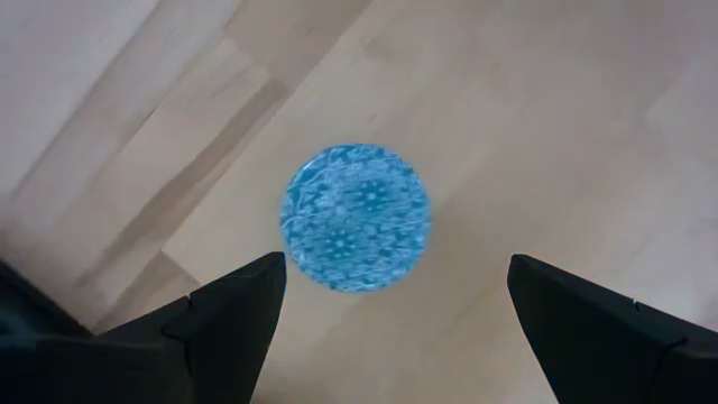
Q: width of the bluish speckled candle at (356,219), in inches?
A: Somewhere near 2.4 inches.
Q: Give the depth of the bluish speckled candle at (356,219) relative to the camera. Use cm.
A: Roughly 14.7 centimetres from the viewpoint.
